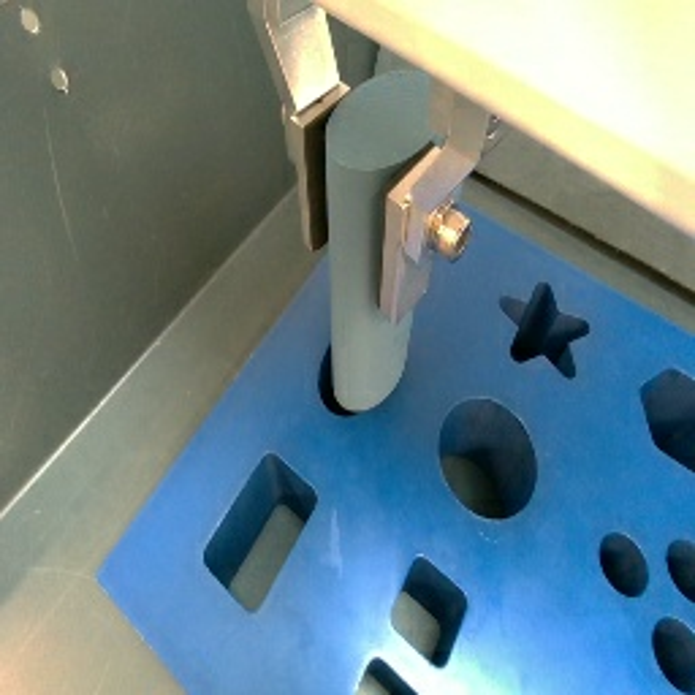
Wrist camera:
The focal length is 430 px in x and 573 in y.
Depth check: is the spot at <650, 343> in front of the spot at <566, 476> from the camera's point of view? Answer yes or no. Answer: No.
Which is further off, the spot at <495, 579> or the spot at <80, 101>? Answer: The spot at <80, 101>.
Can you tell how far the spot at <44, 424> is from the camera (centimetres)? Answer: 22.9 centimetres.
